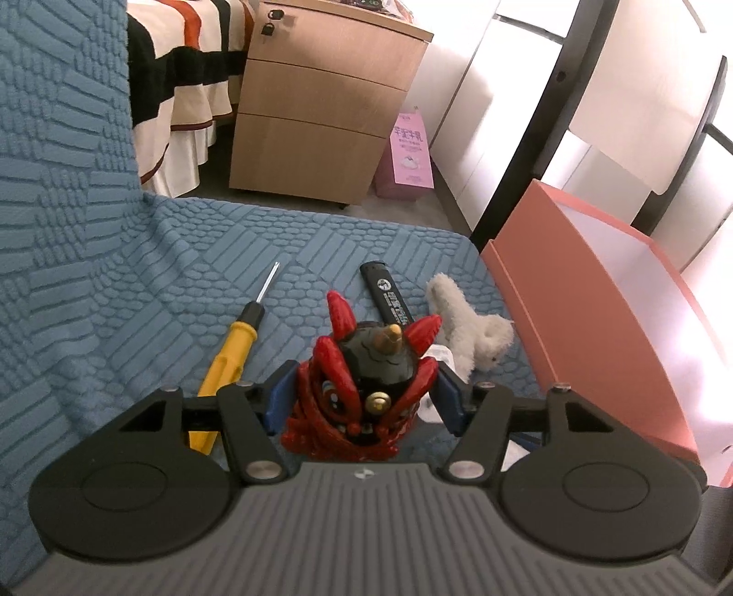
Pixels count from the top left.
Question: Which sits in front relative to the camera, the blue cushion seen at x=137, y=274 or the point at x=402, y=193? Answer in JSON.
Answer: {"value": "blue cushion seen at x=137, y=274"}

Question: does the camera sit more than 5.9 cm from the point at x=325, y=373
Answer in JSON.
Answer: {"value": true}

